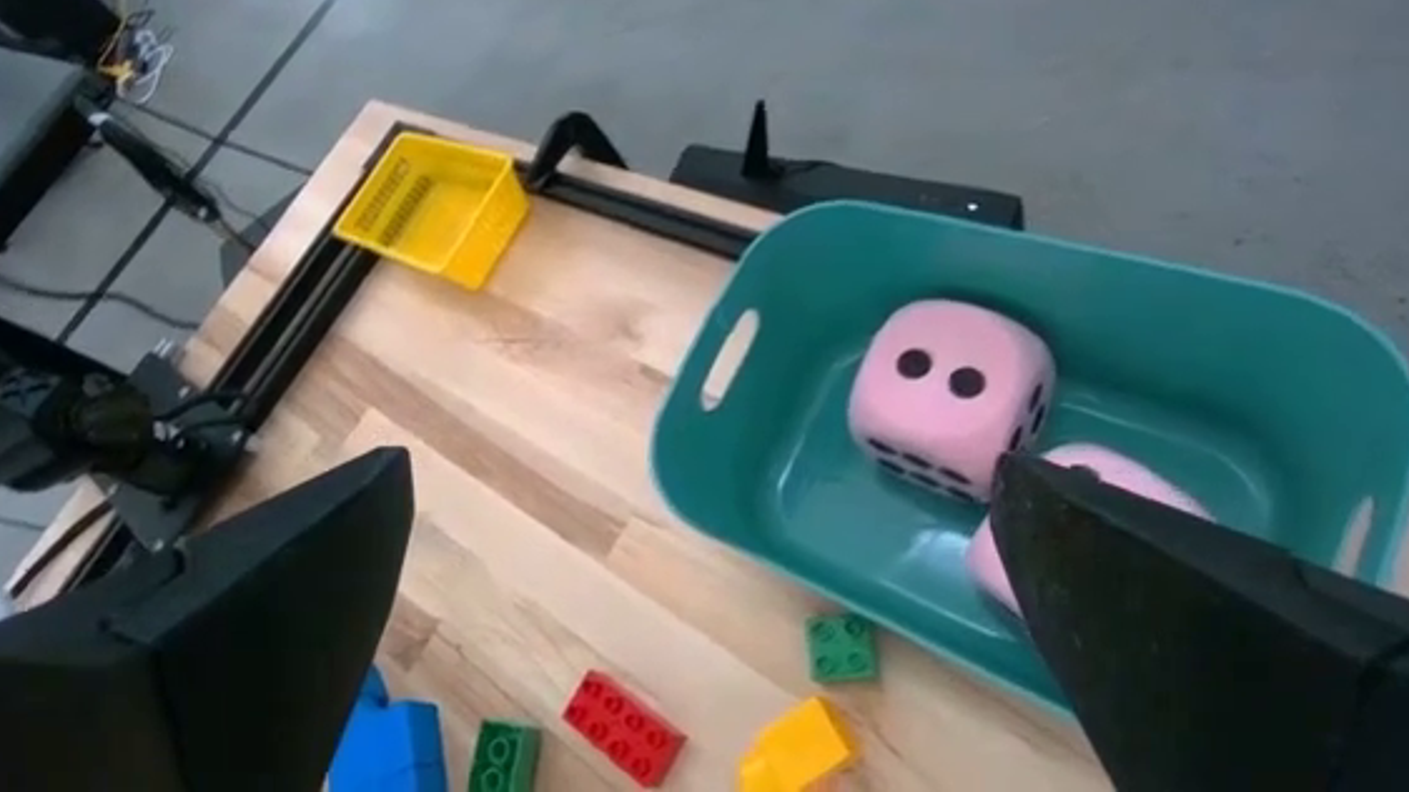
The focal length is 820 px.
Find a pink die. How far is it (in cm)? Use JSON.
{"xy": [956, 374], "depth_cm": 39.6}
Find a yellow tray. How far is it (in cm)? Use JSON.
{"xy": [437, 211], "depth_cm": 75.1}
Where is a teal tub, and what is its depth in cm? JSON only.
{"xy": [1234, 379], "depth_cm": 36.8}
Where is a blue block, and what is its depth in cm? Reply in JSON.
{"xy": [392, 733], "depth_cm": 49.5}
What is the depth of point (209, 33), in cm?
329.8
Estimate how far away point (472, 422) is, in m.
0.626
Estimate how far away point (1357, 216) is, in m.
1.232
